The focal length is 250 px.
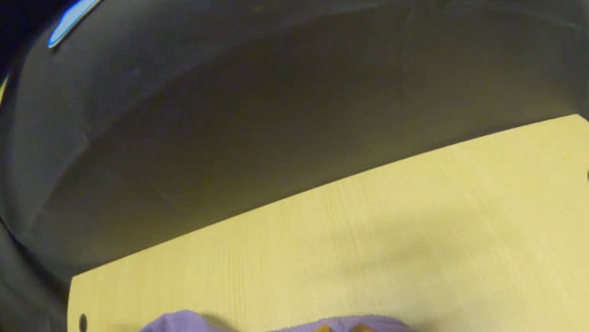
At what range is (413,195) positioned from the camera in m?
0.231

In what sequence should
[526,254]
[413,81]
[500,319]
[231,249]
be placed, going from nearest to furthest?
1. [500,319]
2. [526,254]
3. [413,81]
4. [231,249]

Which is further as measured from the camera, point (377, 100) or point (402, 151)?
point (402, 151)

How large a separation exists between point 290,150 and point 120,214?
24.4cm

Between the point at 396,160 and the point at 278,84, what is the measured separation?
16.7 centimetres

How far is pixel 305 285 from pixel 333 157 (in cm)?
14.9

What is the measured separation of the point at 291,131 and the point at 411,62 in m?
0.134

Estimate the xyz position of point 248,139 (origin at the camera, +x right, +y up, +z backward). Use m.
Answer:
(-0.043, 0.030, -0.240)

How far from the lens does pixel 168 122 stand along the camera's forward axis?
212 mm

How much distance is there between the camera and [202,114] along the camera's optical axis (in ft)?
0.703

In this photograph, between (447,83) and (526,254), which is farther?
(447,83)

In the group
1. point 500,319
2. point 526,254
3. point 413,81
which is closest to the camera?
point 500,319

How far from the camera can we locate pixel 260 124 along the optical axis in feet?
0.758

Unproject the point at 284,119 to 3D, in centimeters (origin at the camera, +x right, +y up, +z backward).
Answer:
(-1.0, 4.9, -23.1)

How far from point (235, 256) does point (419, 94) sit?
264 millimetres

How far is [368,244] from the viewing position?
204 mm

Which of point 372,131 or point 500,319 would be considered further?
point 372,131

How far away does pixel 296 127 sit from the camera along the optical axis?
23.8 cm

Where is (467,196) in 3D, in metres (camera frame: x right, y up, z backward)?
(0.167, -0.024, -0.207)

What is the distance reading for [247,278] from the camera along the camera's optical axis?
0.716 feet

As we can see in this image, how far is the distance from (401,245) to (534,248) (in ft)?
0.430

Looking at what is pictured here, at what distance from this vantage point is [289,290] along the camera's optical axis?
0.193 m

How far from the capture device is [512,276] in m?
0.130
